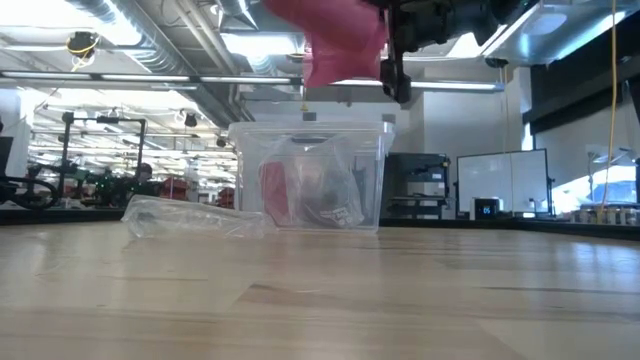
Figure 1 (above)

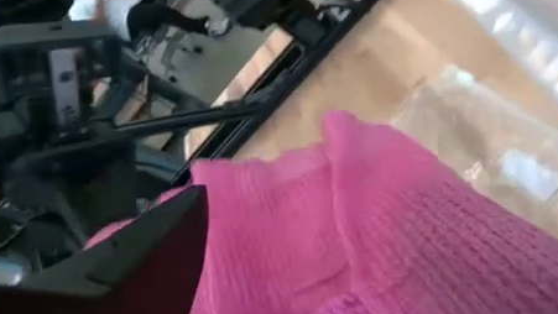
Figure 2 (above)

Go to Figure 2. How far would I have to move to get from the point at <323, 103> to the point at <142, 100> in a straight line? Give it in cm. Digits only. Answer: 138.4
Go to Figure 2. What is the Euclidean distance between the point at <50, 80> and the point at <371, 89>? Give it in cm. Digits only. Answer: 34.2
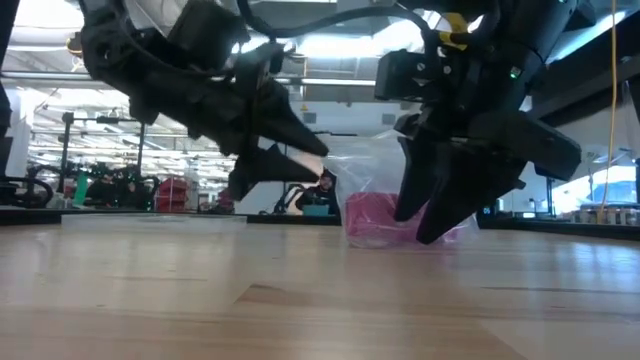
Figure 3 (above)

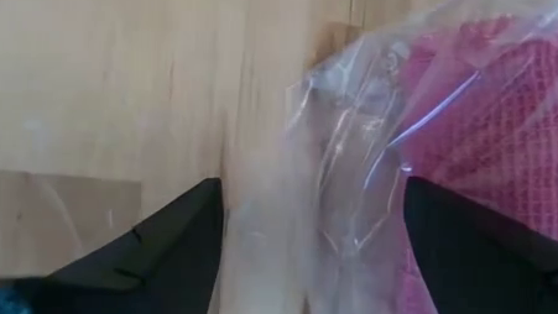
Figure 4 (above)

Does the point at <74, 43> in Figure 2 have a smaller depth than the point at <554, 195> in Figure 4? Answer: no
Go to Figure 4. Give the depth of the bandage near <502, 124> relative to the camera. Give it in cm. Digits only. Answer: 11.0
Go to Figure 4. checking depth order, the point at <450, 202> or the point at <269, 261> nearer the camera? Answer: point at <450, 202>
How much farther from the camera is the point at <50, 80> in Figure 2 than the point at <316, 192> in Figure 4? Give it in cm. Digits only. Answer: 7.9
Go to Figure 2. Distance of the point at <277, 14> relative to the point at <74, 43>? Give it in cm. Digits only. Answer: 34.8
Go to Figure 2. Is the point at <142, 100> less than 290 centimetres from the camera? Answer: yes
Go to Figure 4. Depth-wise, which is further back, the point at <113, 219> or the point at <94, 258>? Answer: point at <113, 219>
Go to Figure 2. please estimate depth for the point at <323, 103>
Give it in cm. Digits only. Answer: 52.0
